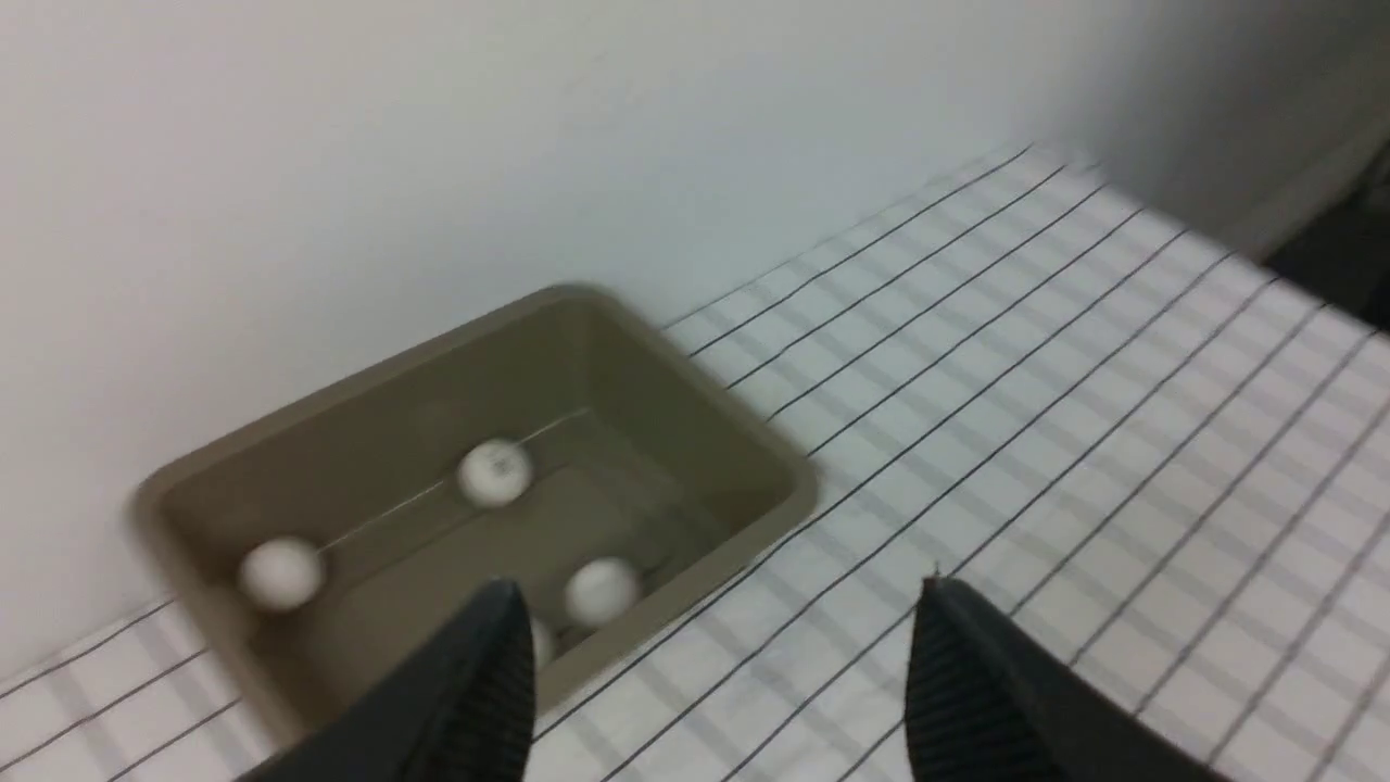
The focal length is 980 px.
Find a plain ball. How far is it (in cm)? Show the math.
Location: (282, 566)
Edge pixels: (268, 541), (295, 608)
Apparent span = sqrt((295 - 268)**2 + (608 - 541)**2) = 72 px
Physical span ~ 4.1 cm
Depth = focal length * physical span / apparent span = 980 * 4.1 / 72 = 55.8 cm
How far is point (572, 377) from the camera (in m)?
0.654
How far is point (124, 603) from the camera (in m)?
0.549
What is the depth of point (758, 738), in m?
0.520
